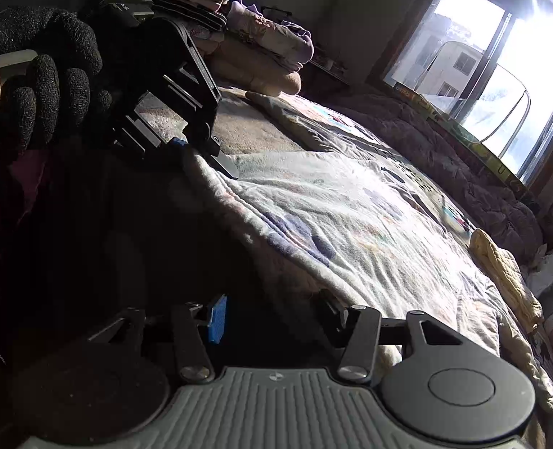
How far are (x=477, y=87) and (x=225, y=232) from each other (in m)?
2.137

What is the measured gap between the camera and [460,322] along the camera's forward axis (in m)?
0.185

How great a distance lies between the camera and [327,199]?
23.5 cm

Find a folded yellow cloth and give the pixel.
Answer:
(504, 273)

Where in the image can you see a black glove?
(44, 82)

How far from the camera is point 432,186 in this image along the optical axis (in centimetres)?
101.0

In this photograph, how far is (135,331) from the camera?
6.8 cm

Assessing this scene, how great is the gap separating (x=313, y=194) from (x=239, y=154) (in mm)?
84

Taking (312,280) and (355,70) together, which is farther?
(355,70)

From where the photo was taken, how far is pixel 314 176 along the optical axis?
262mm

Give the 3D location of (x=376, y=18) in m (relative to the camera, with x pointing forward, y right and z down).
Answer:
(1.625, 0.827, -1.720)

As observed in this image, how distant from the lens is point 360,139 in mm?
873

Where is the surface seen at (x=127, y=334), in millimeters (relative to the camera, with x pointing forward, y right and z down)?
(66, -44, 32)

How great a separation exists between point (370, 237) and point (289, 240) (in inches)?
3.29

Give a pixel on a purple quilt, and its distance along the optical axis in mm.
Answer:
(458, 158), 1415 mm

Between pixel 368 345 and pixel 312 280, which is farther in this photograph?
pixel 312 280

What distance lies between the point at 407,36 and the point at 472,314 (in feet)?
7.234

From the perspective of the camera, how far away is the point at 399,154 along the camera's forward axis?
4.085 ft

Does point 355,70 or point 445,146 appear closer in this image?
point 445,146

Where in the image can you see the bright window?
(494, 71)

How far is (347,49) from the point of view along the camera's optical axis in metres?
1.851
